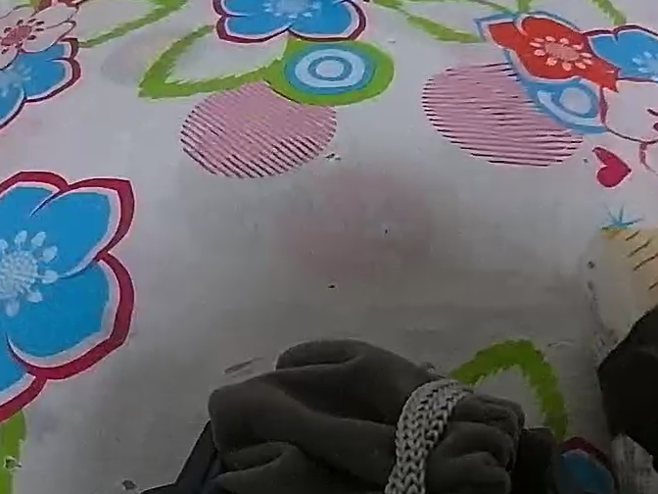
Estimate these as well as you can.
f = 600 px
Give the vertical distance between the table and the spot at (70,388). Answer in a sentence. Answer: It's 0.0 cm up.
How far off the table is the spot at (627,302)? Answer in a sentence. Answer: It's 3.1 cm up.
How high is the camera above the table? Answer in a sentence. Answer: It's 12.4 cm up.
